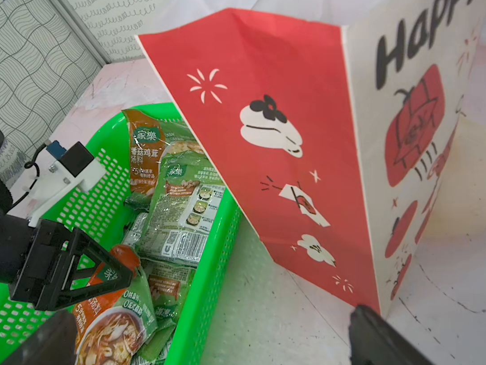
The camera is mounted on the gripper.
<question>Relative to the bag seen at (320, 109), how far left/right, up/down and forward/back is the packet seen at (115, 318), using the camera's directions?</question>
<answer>left: 0.141 metres / down: 0.178 metres / forward: 0.197 metres</answer>
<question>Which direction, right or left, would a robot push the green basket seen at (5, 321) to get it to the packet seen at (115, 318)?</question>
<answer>right</answer>
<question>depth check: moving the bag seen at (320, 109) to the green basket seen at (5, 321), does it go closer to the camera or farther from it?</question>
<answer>farther</answer>
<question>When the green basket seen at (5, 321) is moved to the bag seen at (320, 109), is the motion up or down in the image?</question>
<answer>up</answer>
